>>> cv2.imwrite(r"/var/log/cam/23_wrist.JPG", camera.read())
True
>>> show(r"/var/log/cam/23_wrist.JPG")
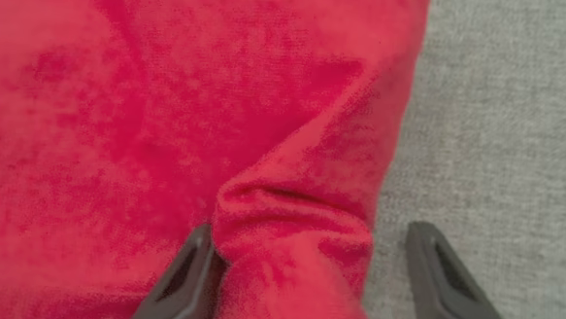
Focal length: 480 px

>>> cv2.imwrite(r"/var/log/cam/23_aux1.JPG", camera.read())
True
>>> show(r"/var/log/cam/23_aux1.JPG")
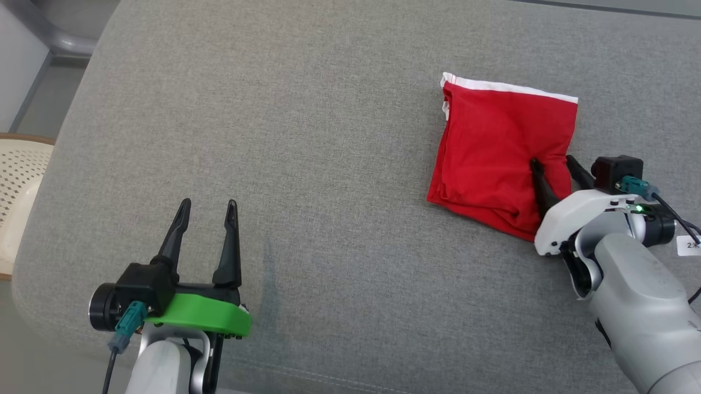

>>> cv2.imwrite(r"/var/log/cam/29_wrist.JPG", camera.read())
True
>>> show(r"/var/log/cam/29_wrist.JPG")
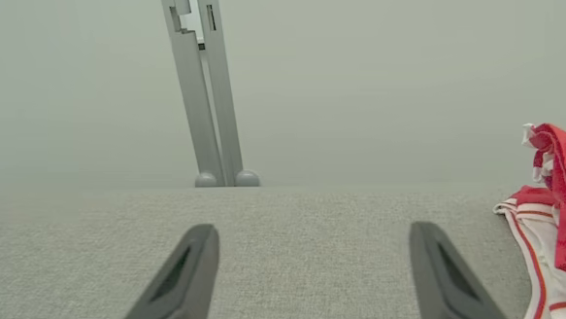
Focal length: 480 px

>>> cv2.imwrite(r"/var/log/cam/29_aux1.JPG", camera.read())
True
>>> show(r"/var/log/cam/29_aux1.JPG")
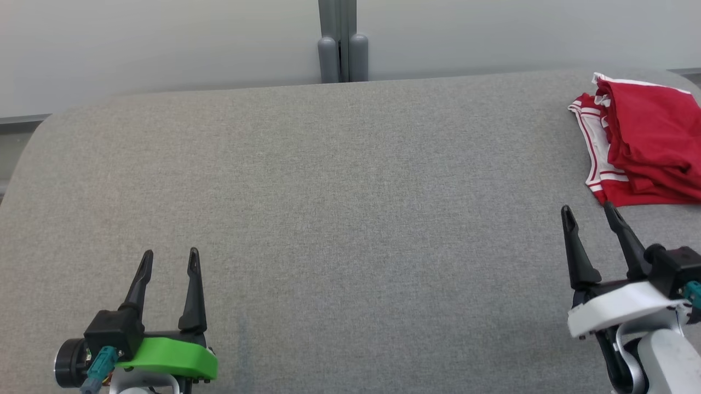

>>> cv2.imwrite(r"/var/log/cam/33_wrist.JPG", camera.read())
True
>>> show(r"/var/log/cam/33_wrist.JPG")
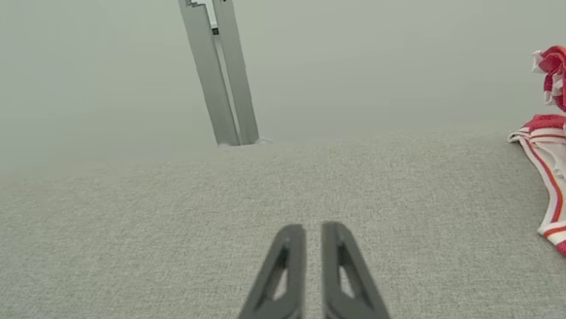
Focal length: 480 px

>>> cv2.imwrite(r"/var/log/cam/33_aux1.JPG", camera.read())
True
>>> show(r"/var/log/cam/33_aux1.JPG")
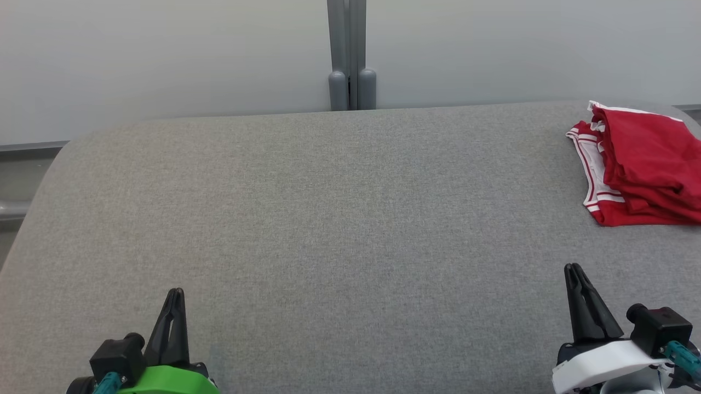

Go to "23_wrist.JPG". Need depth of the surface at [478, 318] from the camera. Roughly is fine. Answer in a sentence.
The distance from the camera to the surface at [478, 318] is 77mm.
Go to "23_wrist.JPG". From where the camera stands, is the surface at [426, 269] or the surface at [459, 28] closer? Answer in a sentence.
The nearer to the camera, of the surface at [426, 269] and the surface at [459, 28], is the surface at [426, 269].
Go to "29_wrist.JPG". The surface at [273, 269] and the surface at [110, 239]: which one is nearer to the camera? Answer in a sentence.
Looking at the surface at [273, 269] and the surface at [110, 239], what sits nearer the lens is the surface at [273, 269].
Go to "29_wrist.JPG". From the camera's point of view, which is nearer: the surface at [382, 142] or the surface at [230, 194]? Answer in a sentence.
Comparing the surface at [382, 142] with the surface at [230, 194], the nearer to the camera is the surface at [230, 194].
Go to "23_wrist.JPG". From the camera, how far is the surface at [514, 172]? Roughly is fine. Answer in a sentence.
The distance from the camera to the surface at [514, 172] is 104mm.
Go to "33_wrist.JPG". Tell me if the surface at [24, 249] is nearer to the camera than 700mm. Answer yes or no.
yes
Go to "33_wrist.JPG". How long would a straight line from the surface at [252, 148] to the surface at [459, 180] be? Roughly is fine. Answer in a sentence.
distance from the surface at [252, 148] to the surface at [459, 180] is roughly 214mm
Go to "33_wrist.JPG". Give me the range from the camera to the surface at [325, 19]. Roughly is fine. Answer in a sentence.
The camera's distance to the surface at [325, 19] comes out to 739mm.
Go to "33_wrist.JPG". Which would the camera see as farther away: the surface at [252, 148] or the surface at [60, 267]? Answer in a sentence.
Checking the surface at [252, 148] against the surface at [60, 267], the farther from the camera turns out to be the surface at [252, 148].
